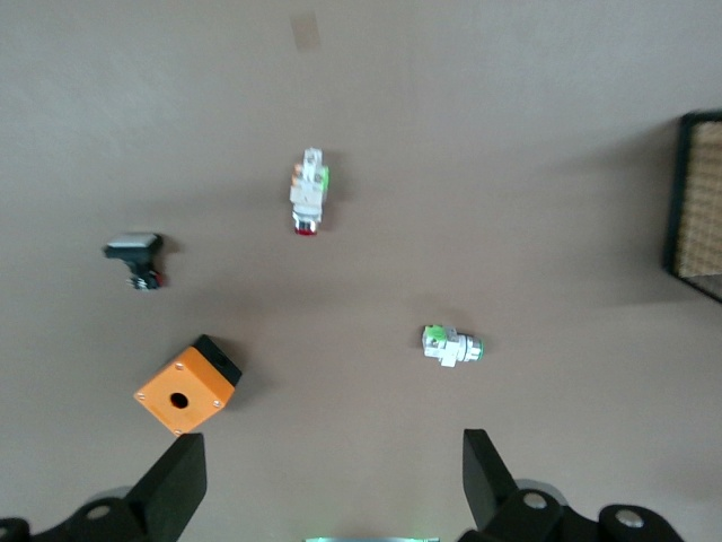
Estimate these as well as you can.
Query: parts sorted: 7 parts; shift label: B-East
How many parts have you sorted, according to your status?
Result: 7 parts
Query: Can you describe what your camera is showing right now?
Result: Looking down past two dark gripper fingers, I see a plain greyish surface with a few small switch-like parts, a box with a round hole in it, and part of a dark-edged woven object at the right.
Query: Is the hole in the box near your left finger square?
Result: No, it's round.
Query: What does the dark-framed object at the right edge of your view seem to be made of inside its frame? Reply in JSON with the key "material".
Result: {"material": "woven, wicker-like material"}
Query: What is the distance between the camera and the orange box at pixel column 187, row 385 in mm? Number only.
Result: 471
